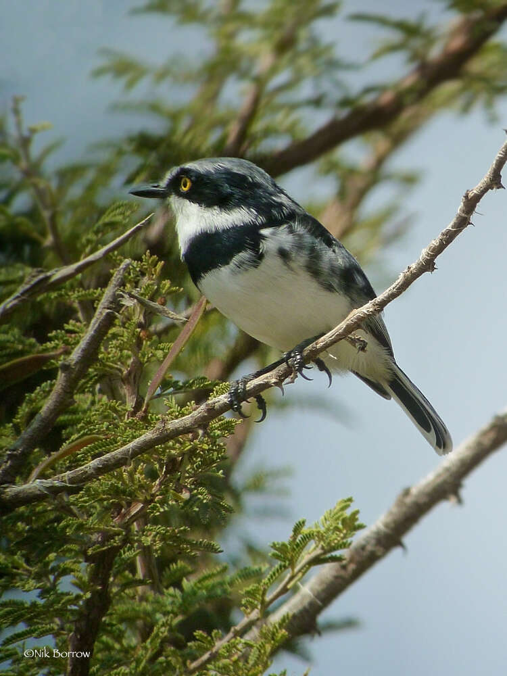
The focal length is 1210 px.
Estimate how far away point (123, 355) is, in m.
0.302
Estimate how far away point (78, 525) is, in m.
0.271
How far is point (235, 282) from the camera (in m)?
0.343
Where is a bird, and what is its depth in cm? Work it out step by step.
Pixel: (284, 274)
Endpoints: (173, 168), (451, 441)
Size in pixels = √((451 - 173)² + (441 - 168)²) = 390 px
Real size ≈ 11.3 cm
Depth = focal length × real size / size in pixels = 1210 × 11.3 / 390 = 35.1 cm
